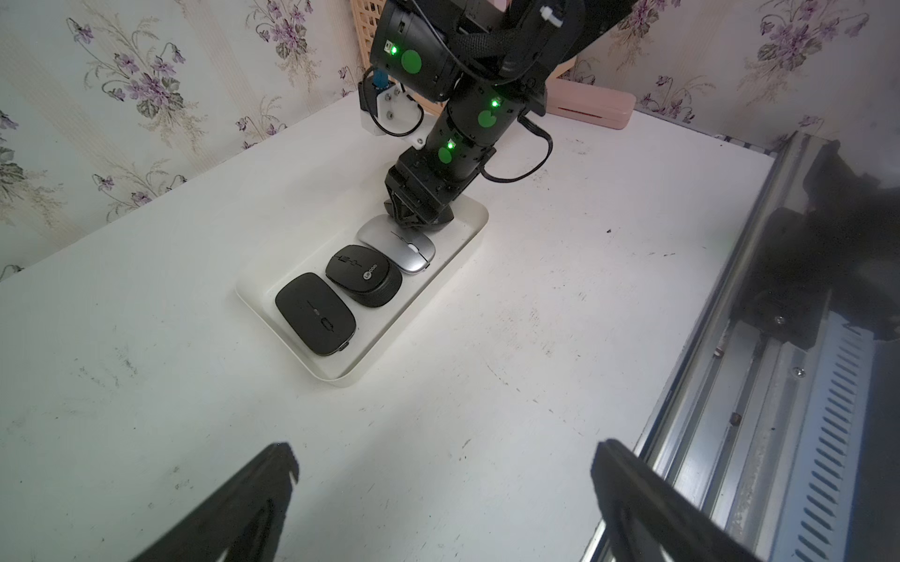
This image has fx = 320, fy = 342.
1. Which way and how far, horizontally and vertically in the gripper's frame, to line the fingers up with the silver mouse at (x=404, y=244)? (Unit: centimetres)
Left by 5.3 centimetres; down by 6.4 centimetres.
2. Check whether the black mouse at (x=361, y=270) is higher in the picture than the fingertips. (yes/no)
Yes.
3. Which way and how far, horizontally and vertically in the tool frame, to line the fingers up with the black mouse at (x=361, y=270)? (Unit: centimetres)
Left by 9.9 centimetres; down by 7.3 centimetres.
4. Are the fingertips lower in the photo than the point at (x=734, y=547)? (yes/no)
No.
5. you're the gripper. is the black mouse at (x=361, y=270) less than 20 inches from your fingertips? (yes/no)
Yes.
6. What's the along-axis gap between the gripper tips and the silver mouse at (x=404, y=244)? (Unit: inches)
12.9 inches.
